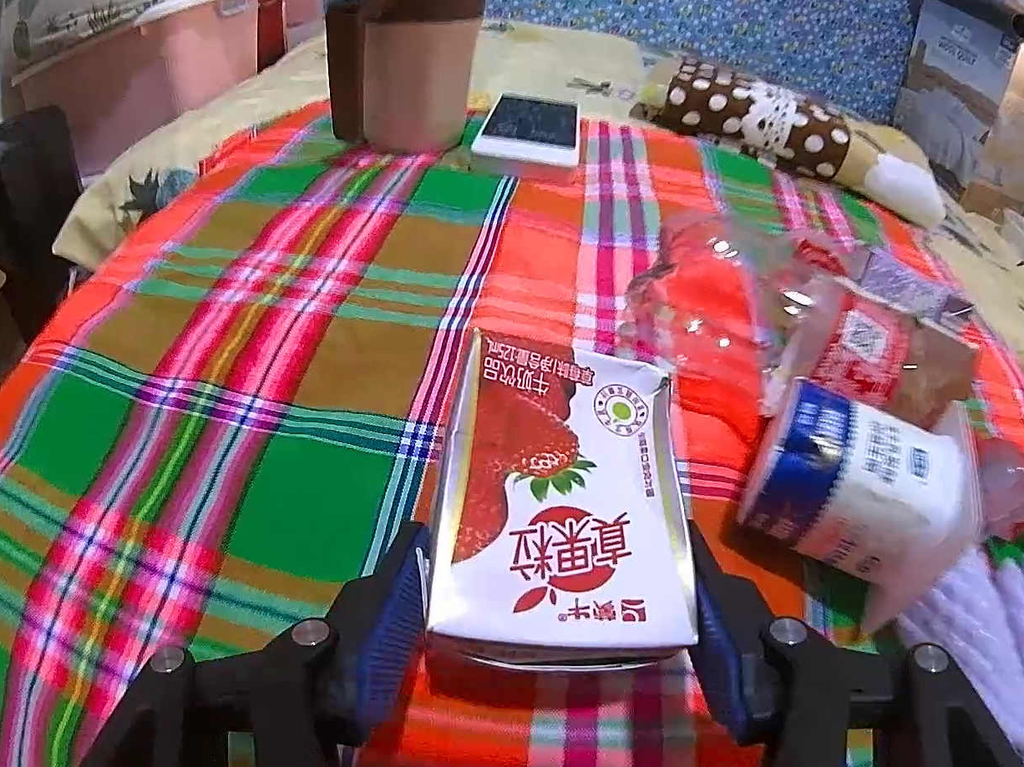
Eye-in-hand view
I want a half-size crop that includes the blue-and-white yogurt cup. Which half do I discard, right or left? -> Left
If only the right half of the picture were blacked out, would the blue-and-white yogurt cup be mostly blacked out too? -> Yes
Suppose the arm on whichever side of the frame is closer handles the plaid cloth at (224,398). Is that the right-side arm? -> No
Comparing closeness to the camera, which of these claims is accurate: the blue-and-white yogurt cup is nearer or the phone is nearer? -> The blue-and-white yogurt cup is nearer
